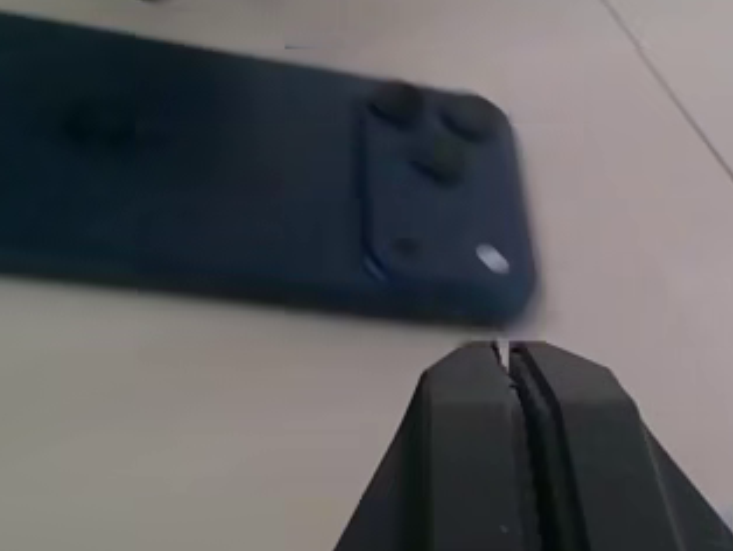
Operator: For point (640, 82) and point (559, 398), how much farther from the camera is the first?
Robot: 23.1cm.
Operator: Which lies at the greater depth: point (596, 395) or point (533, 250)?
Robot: Point (533, 250).
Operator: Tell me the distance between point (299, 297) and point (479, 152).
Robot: 7.0cm.
